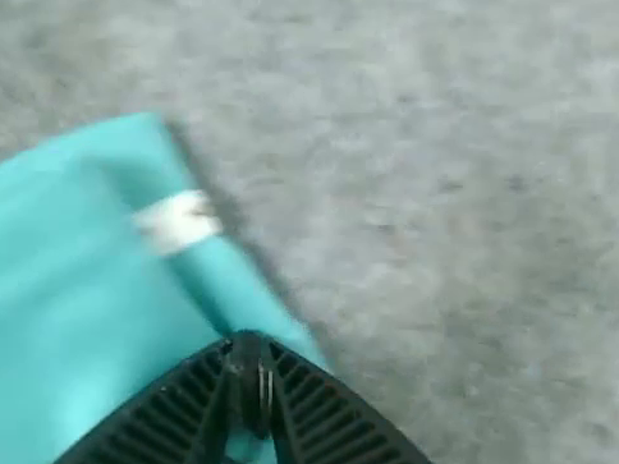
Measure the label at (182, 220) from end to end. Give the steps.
Real span ≈ 1.5 cm
Edge pixels: (146, 236), (212, 208)
Span in the image = √((212 - 146)² + (236 - 208)²) = 72 px
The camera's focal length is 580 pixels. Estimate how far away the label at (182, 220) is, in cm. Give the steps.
Distance from the camera = focal length · real span / span in the image = 580 · 1.5 / 72 = 12.1 cm
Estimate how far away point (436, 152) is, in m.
0.139
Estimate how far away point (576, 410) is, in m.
0.151
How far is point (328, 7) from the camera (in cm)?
13.1
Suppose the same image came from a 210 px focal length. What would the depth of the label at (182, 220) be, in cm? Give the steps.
Distance from the camera = focal length · real span / span in the image = 210 · 1.5 / 72 = 4.4 cm
